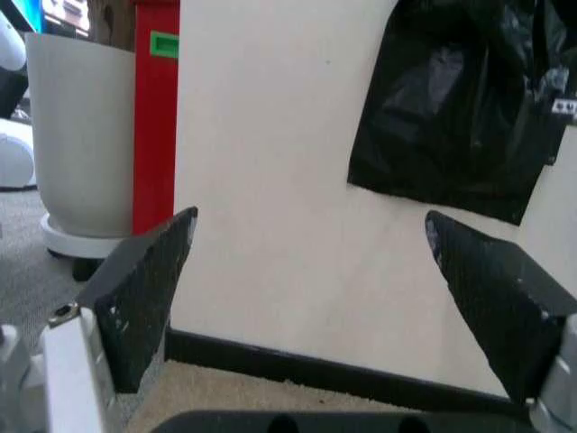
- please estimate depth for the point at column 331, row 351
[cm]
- 56.9 centimetres
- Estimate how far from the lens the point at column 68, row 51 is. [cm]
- 64.8 centimetres
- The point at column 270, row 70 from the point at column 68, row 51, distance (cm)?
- 49.5 centimetres
